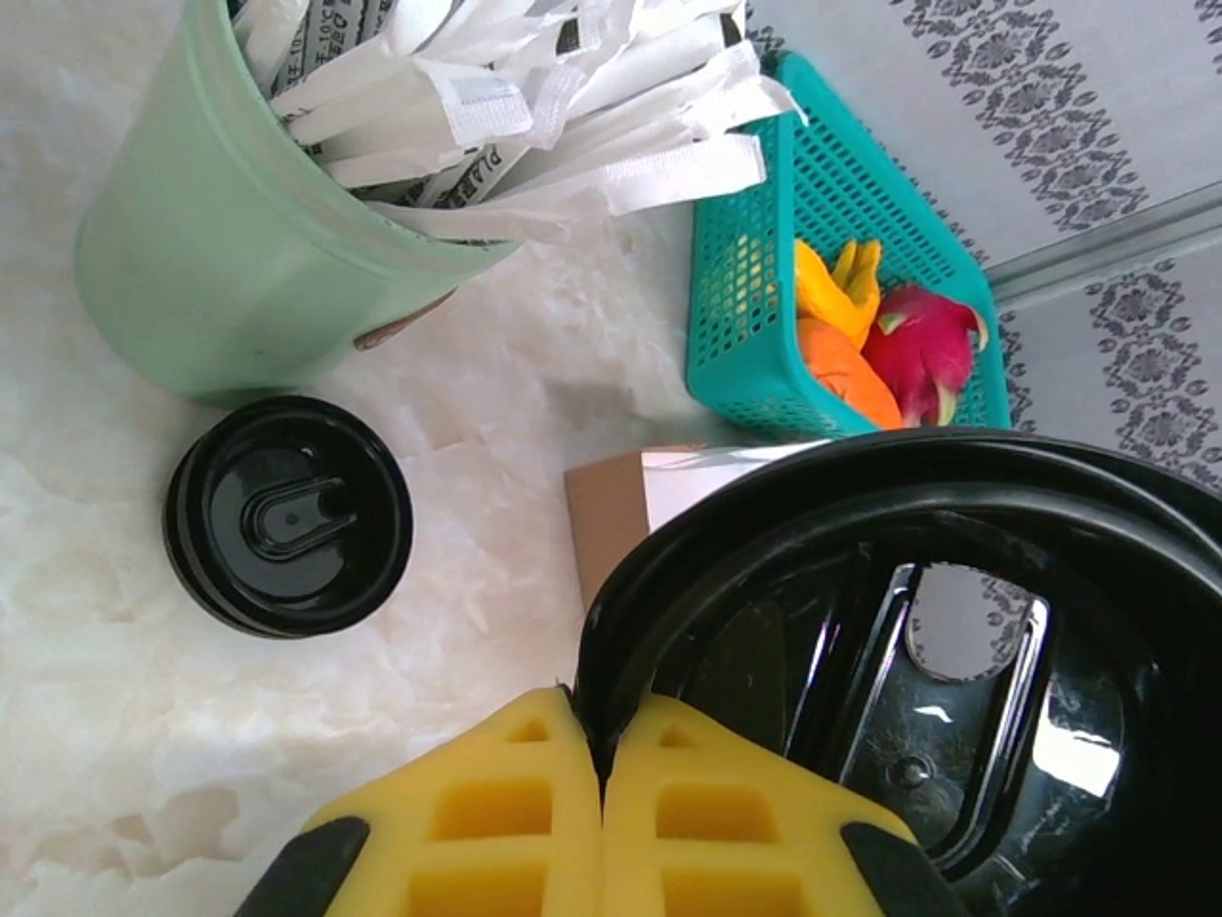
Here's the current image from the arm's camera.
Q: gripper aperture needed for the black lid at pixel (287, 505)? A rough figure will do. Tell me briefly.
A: Close to 0.09 m.
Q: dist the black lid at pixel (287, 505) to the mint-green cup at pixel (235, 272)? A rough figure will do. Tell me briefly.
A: Just about 0.11 m.
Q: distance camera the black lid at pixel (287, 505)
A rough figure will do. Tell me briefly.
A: Close to 0.29 m.
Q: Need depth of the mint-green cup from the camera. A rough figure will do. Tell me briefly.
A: Estimated at 0.21 m.
